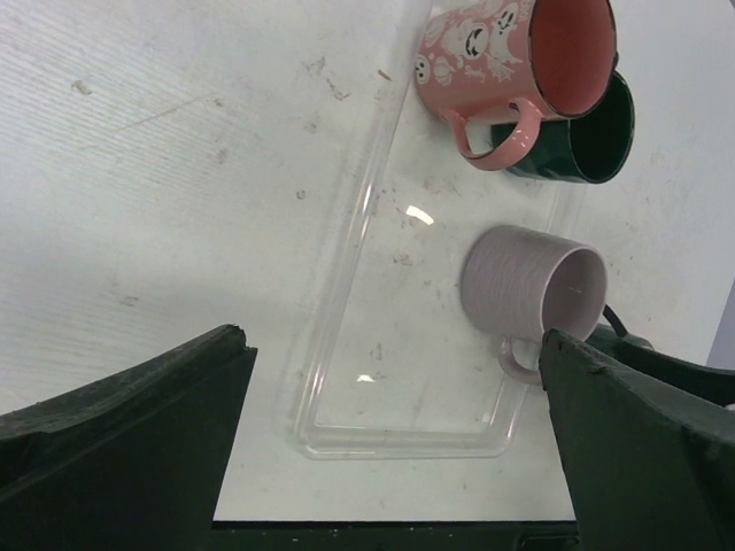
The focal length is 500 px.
(1) how far ahead of the gripper tips is the dark green mug at pixel (556, 157) along its axis
Report lengths in cm. Number only.
Solution: 23.7
(2) What distance along the pointing axis separates the jaws from the pink ghost-patterned mug at pixel (515, 57), in cm? Number only.
Solution: 21.1
(3) how much do we shift the wrist sideways to center the fingers on the dark green mug at pixel (556, 157)
Report lengths in cm.
Solution: right: 11.6
(4) Which way should I jog the tool to line it up with the pink ghost-patterned mug at pixel (515, 57), left or right?
Solution: right
